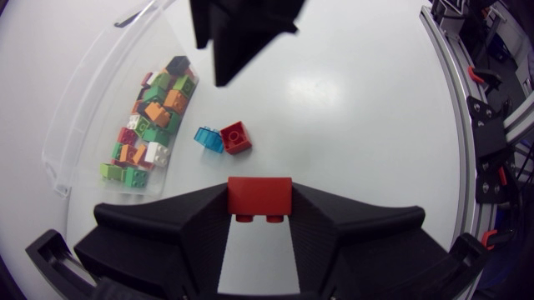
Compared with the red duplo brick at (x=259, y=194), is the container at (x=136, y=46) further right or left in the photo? left
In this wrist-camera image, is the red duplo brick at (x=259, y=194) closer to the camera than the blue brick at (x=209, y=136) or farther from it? closer
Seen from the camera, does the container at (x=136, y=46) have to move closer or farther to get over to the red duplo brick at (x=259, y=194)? closer
